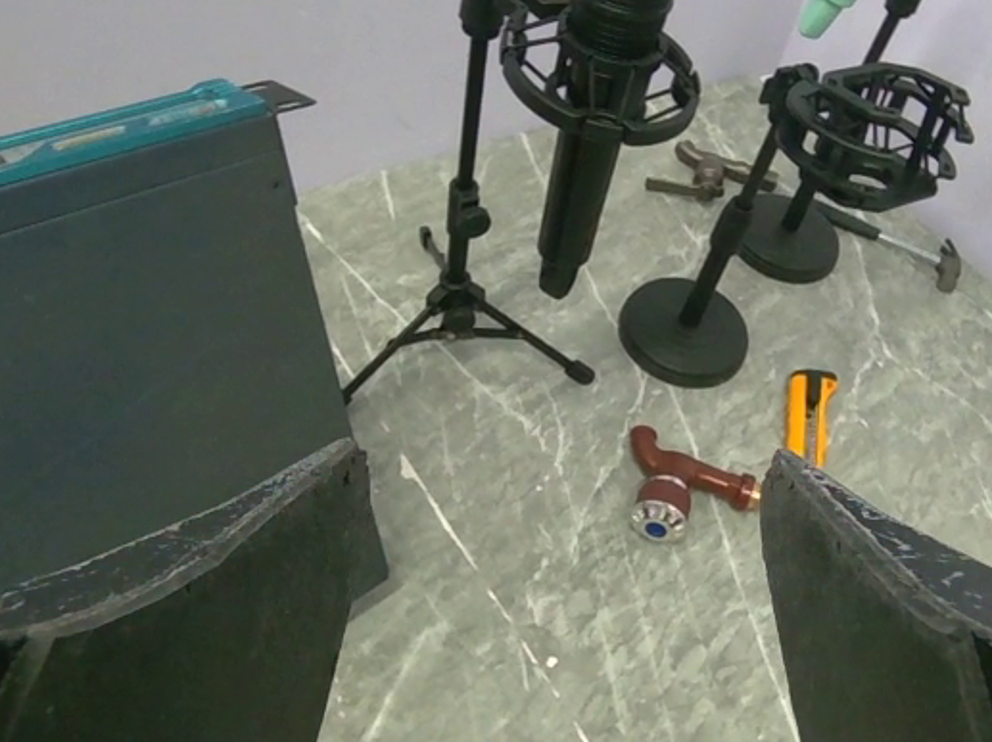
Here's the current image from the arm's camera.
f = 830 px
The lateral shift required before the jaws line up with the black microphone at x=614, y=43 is 1.1 cm right.
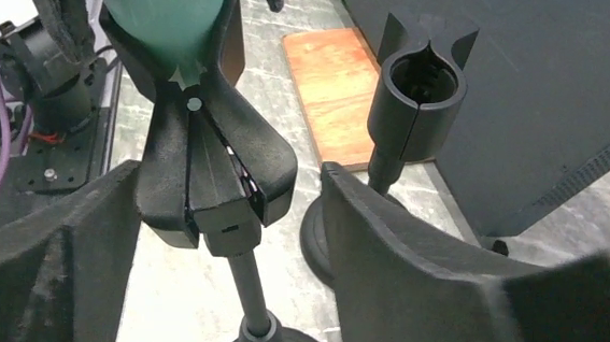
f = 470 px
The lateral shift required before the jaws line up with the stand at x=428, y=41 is 10.7 cm right.
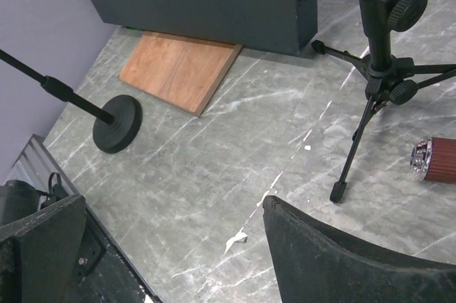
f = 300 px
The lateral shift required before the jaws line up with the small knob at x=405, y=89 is 18.8 cm right.
